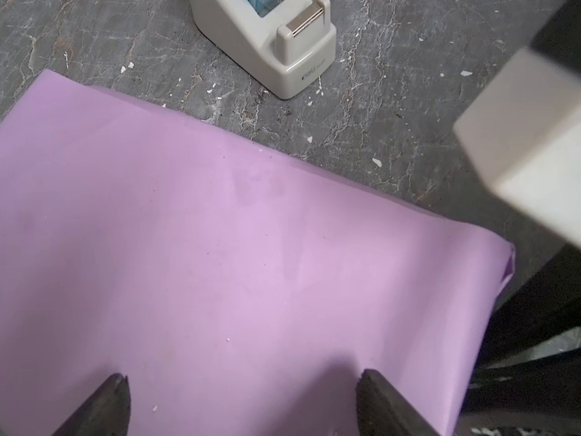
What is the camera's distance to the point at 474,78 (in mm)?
226

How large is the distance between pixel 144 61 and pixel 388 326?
250 mm

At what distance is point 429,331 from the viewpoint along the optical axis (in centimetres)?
10.3

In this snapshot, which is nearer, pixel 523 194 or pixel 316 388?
pixel 523 194

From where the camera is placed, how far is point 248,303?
10.7cm

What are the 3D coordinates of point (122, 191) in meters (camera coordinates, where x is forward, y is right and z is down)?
(0.117, -0.068, -0.010)

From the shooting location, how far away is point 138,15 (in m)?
0.251

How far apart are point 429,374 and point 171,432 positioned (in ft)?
0.267

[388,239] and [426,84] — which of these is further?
[426,84]

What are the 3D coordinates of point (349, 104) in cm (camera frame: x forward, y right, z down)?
(22.2, 3.8, -7.2)

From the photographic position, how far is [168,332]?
0.339 feet

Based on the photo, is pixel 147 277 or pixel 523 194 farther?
pixel 147 277

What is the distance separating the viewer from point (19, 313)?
10.4 cm

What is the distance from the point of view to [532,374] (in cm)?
11.0

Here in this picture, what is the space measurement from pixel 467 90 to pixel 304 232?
17.5 centimetres

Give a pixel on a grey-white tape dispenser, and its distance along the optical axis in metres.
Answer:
(261,36), 0.202 metres

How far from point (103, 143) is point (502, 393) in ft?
0.559

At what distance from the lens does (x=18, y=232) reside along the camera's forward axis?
0.110 m
